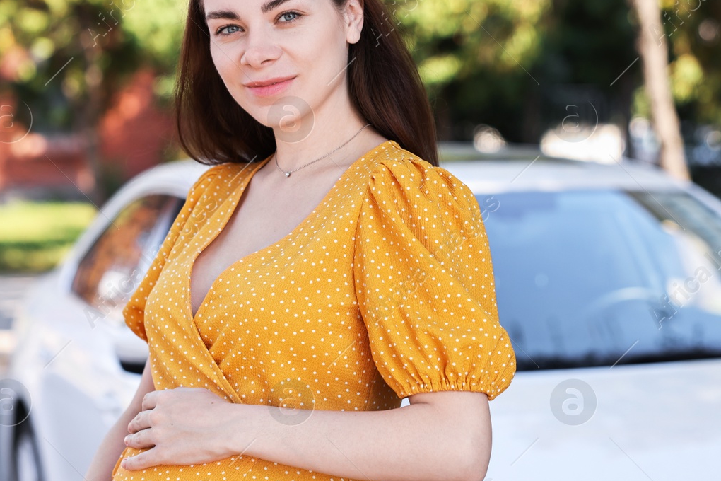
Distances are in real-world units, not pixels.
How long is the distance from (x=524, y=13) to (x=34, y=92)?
12296 mm

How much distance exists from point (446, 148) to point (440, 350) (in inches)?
129

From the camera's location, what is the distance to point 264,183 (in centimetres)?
195

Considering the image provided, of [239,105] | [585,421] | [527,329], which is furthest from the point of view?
[527,329]

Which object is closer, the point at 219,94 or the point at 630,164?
the point at 219,94

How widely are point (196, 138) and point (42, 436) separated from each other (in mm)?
2622

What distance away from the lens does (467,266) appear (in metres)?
1.65

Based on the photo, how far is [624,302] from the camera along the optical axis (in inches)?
144

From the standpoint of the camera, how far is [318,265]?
163 centimetres

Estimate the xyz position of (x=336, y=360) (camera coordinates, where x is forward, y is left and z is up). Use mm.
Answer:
(1640, 33, -165)

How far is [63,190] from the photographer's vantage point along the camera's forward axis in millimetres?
32286

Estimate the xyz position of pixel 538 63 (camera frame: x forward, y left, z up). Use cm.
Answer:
(2280, -344, 342)

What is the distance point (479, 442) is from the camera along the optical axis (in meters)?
1.57

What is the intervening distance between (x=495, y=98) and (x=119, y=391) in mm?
22300

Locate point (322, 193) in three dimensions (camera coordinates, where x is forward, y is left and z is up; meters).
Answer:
(1.76, 0.06, 0.07)

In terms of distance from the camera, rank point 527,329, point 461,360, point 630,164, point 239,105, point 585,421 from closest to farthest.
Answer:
point 461,360
point 239,105
point 585,421
point 527,329
point 630,164

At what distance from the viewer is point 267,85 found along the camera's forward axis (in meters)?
1.79

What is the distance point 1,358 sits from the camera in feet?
35.4

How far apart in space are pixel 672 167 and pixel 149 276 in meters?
9.14

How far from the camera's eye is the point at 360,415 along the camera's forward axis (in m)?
1.60

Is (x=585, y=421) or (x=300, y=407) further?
(x=585, y=421)

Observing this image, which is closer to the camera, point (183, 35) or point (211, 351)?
point (211, 351)

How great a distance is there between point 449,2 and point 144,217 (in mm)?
7605
